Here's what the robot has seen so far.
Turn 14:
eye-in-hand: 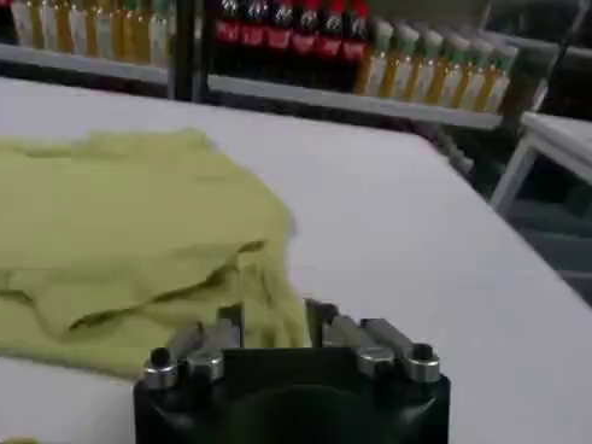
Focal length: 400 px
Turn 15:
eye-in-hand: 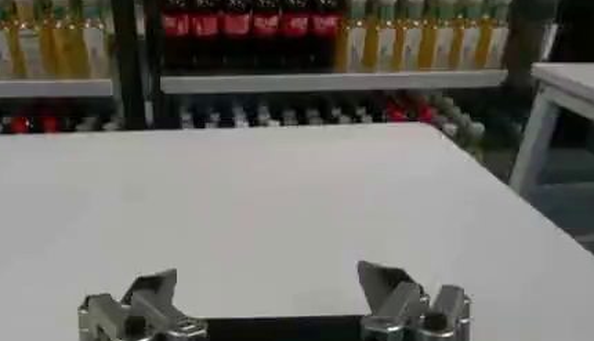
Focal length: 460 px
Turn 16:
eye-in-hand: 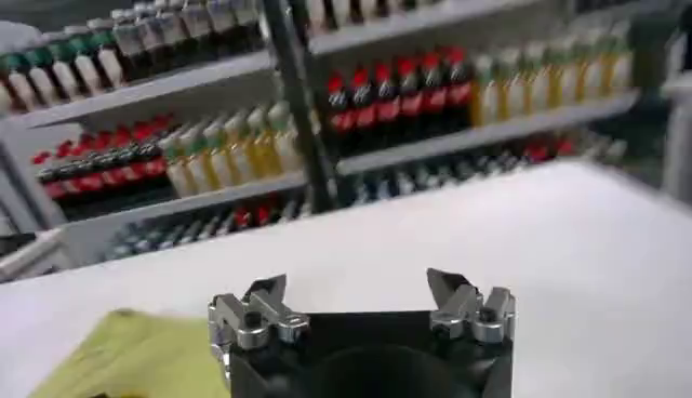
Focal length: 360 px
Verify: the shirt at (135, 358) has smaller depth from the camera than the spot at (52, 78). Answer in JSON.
{"estimate": true}
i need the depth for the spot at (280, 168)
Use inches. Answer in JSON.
{"estimate_in": 44.5}
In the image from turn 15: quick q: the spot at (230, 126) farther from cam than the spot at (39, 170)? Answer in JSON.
{"estimate": true}
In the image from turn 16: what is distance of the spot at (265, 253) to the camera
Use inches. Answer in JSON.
{"estimate_in": 21.7}
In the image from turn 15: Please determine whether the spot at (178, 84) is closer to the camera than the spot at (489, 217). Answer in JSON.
{"estimate": false}
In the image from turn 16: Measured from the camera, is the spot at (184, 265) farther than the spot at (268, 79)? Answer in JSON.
{"estimate": false}
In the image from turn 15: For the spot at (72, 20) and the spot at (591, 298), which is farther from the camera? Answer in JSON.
{"estimate": "spot at (72, 20)"}
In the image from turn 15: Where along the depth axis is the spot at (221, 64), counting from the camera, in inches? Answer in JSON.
{"estimate_in": 44.1}
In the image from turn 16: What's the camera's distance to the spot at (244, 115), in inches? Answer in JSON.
{"estimate_in": 46.0}
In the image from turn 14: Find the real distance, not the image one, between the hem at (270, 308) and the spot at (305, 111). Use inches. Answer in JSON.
{"estimate_in": 47.3}
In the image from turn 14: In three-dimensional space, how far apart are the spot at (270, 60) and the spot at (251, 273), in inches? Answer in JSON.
{"estimate_in": 37.9}
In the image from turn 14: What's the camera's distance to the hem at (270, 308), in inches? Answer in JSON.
{"estimate_in": 11.5}
